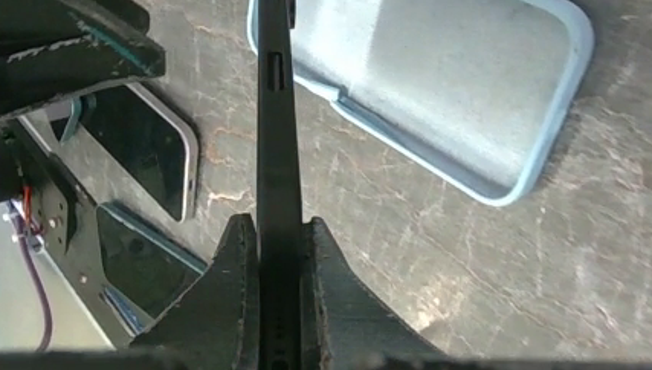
Would you say the spot at (326, 185) or the spot at (510, 86) is farther from the camera? The spot at (326, 185).
How far from the spot at (503, 312) is the spot at (66, 45), in cm? About 20.3 cm.
If you stretched a string from the spot at (393, 25) straight to the spot at (326, 185), how long would it be, in cm? About 8.9 cm.
Tell me the distance from the viewpoint to the spot at (622, 282). Use cm. About 22.6 cm.
What's the z-distance of the spot at (503, 312) from the camera, in cm? About 26.5 cm.
